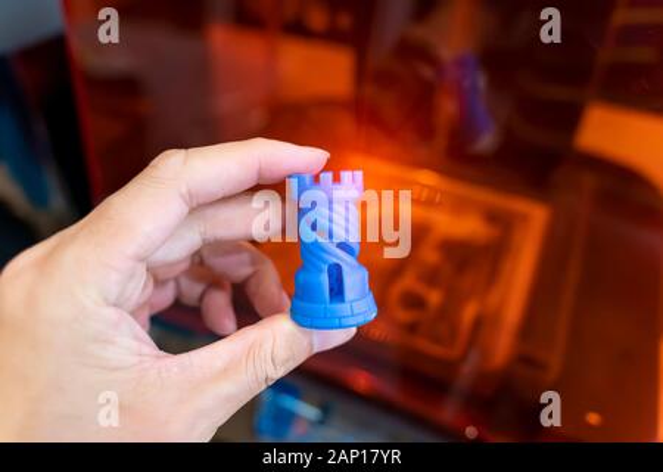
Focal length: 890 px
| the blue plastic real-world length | 0.046 m. |
